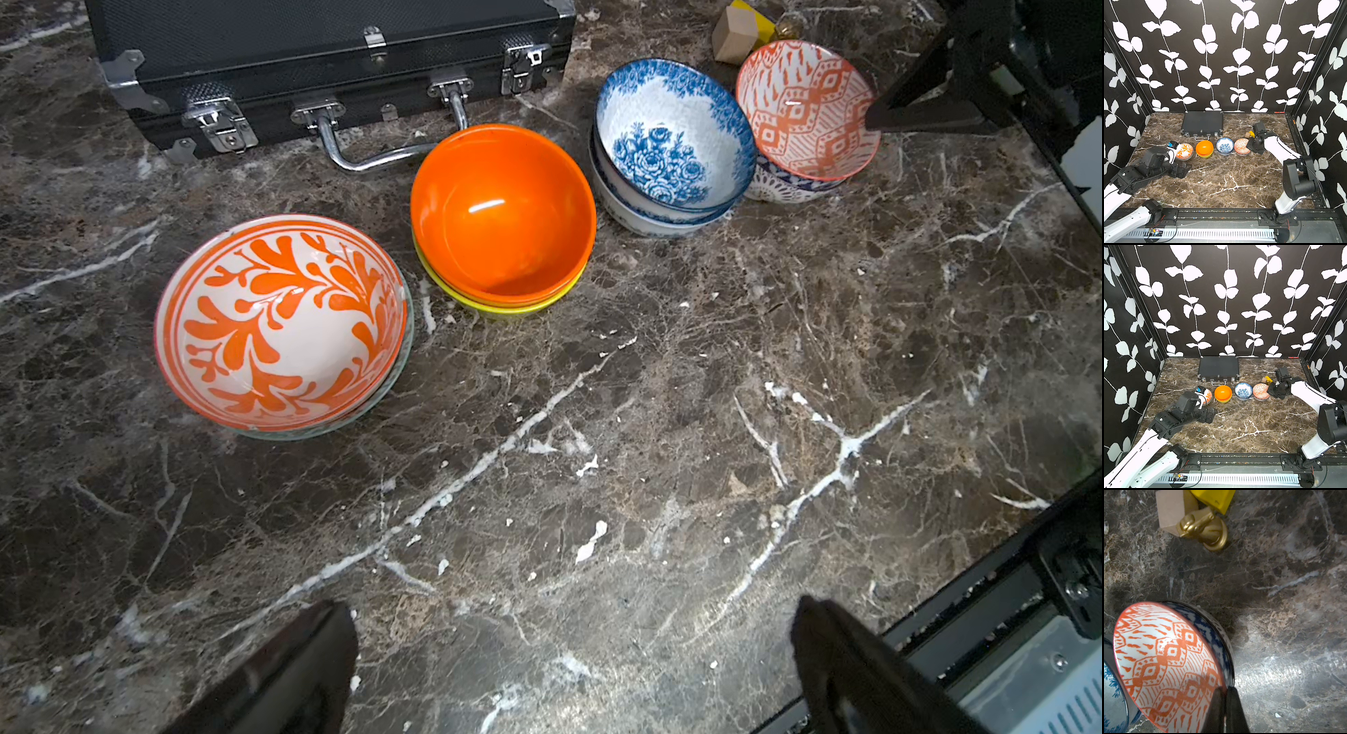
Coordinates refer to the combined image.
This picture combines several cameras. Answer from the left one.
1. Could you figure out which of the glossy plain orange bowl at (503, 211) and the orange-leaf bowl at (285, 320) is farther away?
It's the glossy plain orange bowl.
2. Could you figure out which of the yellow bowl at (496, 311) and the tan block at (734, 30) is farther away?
It's the tan block.
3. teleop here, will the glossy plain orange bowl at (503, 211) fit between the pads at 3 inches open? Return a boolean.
false
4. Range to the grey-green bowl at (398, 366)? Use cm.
23.9 centimeters.
